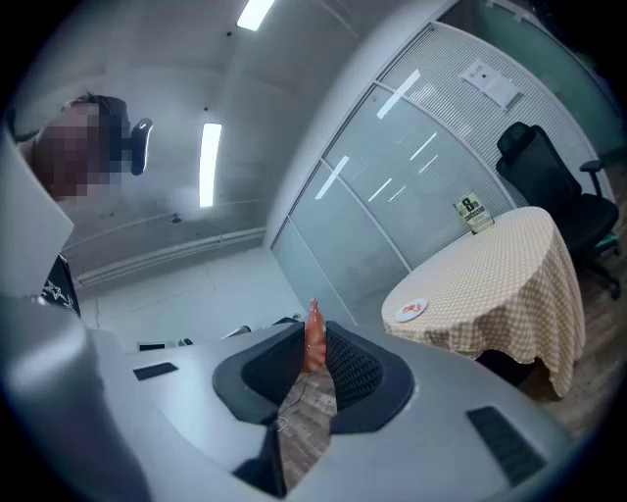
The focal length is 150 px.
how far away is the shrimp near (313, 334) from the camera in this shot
0.10 meters
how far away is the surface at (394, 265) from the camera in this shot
1.42 meters
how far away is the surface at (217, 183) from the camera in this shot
2.33 meters
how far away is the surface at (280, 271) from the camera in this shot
3.06 meters
